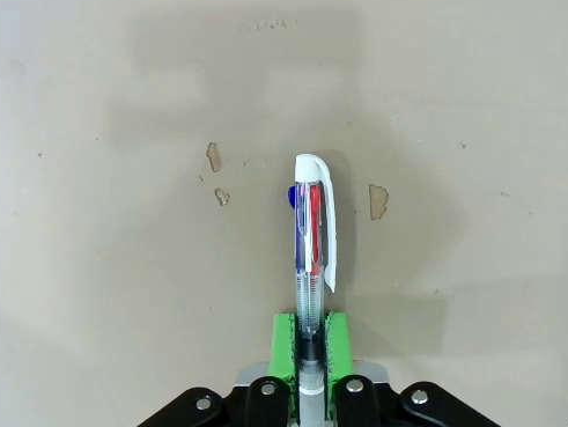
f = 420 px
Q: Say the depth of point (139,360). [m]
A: 0.166 metres.
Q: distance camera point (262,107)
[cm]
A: 13.4 centimetres.
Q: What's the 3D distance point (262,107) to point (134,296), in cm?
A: 8.9 centimetres.
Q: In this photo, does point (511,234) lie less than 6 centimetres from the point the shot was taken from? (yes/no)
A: No.
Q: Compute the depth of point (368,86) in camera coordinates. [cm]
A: 12.9 centimetres.
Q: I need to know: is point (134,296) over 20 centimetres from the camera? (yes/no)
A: No.
